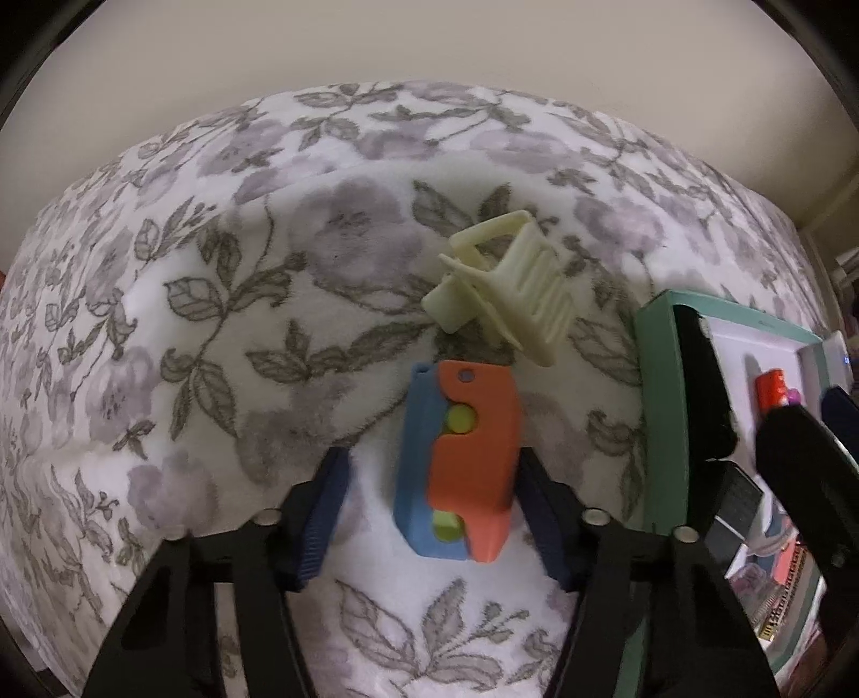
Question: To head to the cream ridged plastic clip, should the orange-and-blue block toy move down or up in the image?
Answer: up

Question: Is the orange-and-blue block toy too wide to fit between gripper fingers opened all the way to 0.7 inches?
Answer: Yes

